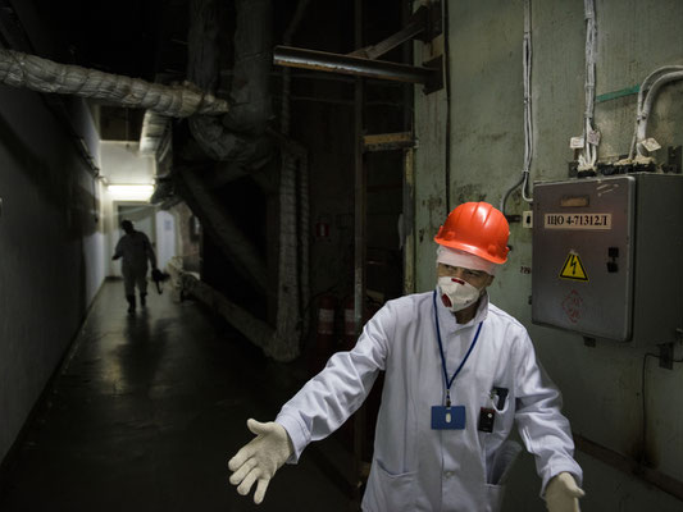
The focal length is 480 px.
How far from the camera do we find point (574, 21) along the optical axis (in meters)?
1.71

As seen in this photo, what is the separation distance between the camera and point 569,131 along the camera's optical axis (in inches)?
68.6

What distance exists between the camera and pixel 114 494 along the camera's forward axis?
9.29 ft

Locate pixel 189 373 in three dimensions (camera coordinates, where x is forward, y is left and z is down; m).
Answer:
(5.10, 1.60, 1.24)

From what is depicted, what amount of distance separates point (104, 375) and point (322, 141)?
3.32m

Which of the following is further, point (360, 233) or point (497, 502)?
point (360, 233)

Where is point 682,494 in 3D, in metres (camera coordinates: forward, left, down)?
(1.43, -1.03, 0.72)

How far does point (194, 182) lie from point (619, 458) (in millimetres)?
5617

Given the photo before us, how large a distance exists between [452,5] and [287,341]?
3.31m

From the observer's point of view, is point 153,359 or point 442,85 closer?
point 442,85

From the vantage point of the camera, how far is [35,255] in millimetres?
4076

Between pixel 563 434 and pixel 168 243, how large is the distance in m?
14.4

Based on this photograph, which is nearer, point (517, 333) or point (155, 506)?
point (517, 333)

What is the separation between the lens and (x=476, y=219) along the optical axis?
1.55 meters

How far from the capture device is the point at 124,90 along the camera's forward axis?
10.8ft

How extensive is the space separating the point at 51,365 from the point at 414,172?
13.1ft

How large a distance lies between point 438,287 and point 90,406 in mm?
3819

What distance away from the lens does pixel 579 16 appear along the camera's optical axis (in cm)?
169

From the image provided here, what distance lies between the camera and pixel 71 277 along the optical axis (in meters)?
6.25

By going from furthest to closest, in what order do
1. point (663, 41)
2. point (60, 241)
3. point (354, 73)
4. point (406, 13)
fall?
point (60, 241)
point (406, 13)
point (354, 73)
point (663, 41)

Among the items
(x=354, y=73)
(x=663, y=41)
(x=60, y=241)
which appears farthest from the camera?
(x=60, y=241)

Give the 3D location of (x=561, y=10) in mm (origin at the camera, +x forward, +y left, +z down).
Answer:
(1755, -814, -905)

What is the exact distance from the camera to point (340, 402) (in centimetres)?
146
